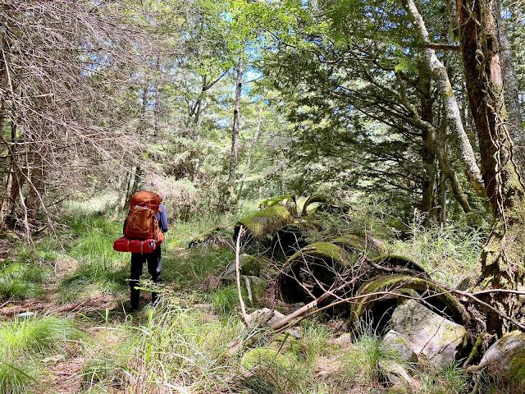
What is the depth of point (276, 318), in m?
3.731
